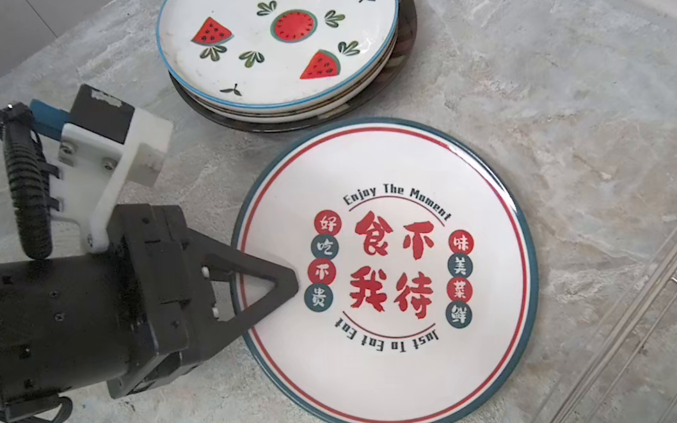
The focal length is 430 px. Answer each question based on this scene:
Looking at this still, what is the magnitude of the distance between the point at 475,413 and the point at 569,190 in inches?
6.95

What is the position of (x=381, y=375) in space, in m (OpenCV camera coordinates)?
(0.027, 0.096, 0.257)

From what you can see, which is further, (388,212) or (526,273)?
(388,212)

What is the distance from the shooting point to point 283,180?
1.050 ft

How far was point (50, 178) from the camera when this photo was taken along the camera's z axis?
9.05 inches

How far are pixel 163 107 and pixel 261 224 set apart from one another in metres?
0.193

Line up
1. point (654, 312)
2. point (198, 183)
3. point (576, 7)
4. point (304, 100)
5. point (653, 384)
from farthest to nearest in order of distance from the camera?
1. point (576, 7)
2. point (198, 183)
3. point (304, 100)
4. point (654, 312)
5. point (653, 384)

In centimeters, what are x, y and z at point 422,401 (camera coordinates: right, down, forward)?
(5.1, 10.9, 24.5)

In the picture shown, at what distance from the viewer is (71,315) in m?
0.194

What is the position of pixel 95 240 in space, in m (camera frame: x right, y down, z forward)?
(-0.116, 0.016, 0.230)

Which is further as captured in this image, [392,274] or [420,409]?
[392,274]

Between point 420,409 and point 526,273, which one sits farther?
point 526,273

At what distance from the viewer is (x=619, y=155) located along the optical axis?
1.063 ft

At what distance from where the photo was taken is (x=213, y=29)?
426mm

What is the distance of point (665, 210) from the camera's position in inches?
11.51

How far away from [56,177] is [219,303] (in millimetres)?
109

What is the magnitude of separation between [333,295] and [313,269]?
2.1cm

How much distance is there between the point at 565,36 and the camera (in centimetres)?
39.9

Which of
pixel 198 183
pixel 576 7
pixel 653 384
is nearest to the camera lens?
pixel 653 384

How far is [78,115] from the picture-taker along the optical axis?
0.794 feet

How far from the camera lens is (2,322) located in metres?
0.179

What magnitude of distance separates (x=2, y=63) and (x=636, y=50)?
0.647 metres

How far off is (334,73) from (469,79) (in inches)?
4.73
